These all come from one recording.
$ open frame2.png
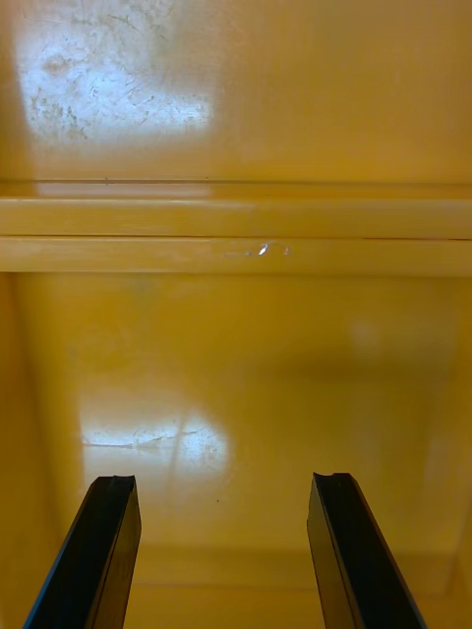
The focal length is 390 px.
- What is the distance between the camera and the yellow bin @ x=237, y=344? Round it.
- Approximately 24 centimetres
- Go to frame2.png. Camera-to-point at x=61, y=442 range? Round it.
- Approximately 27 centimetres
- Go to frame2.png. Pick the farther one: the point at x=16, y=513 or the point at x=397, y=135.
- The point at x=16, y=513
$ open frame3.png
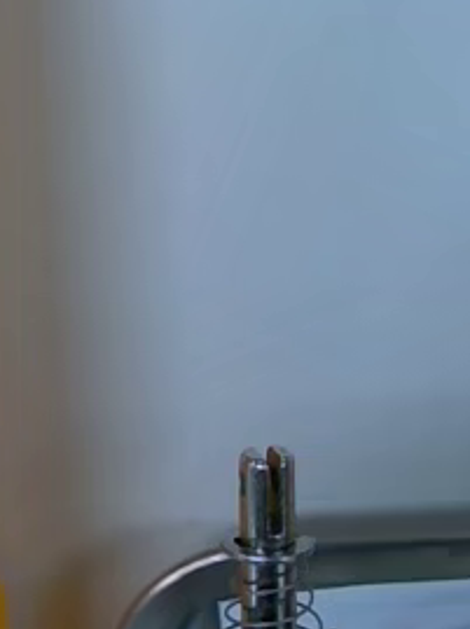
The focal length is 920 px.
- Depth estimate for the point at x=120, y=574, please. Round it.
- Approximately 26 centimetres
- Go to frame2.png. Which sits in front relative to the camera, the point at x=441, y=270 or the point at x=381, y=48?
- The point at x=441, y=270
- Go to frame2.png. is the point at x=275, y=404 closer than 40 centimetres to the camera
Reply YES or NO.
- YES
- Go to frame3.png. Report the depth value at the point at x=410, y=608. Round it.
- Approximately 26 centimetres
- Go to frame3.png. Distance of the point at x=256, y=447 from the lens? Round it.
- Approximately 26 centimetres
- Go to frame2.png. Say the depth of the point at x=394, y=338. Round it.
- Approximately 23 centimetres
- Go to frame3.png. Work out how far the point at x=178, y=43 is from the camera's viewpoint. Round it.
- Approximately 24 centimetres
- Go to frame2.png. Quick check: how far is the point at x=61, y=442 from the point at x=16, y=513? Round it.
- Approximately 5 centimetres
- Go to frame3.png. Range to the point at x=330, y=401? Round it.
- Approximately 25 centimetres
